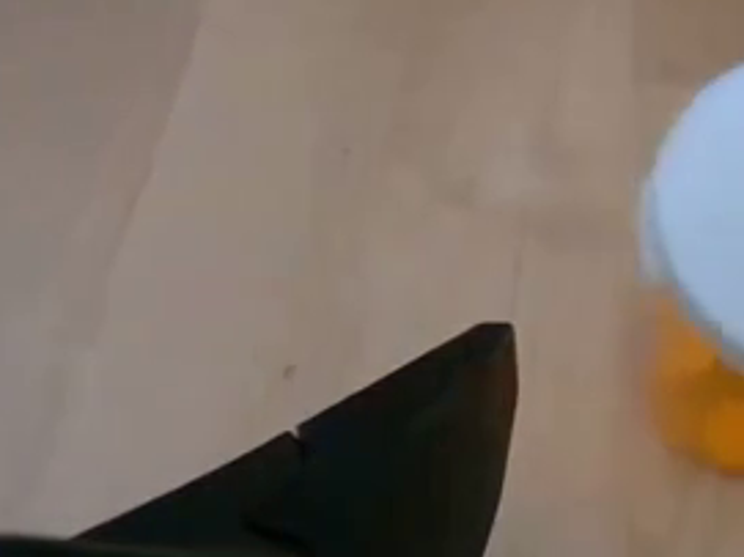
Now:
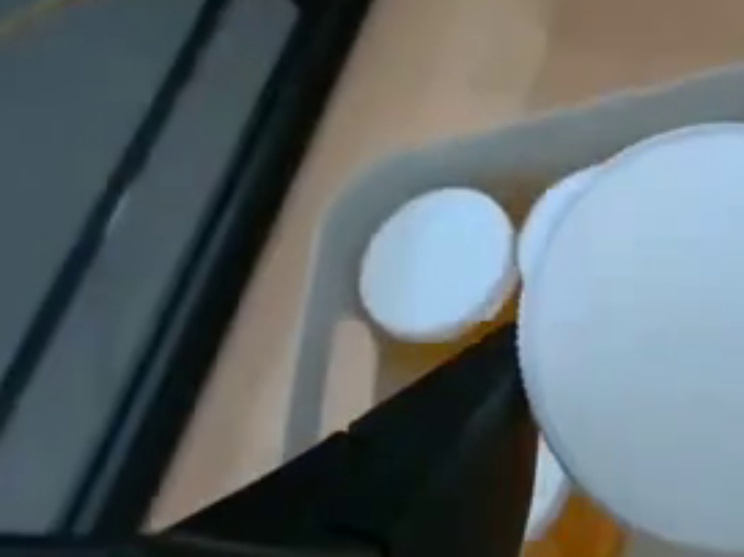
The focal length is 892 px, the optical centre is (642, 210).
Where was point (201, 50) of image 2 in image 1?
out of view
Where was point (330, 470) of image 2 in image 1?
on the gripper
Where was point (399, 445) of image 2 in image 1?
on the gripper
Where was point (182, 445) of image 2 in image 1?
out of view
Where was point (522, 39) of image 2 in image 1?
out of view
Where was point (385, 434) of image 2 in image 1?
on the gripper
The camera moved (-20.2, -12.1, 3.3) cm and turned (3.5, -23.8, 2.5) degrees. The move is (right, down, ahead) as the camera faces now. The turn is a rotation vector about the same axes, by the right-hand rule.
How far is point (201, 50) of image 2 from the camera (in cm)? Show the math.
In image 1: out of view, so can't triangulate
Depth by eye ≈ 178.8 cm
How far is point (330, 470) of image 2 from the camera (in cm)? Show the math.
In image 1: it moves with the camera, so can't triangulate
Depth by eye ≈ 6.7 cm
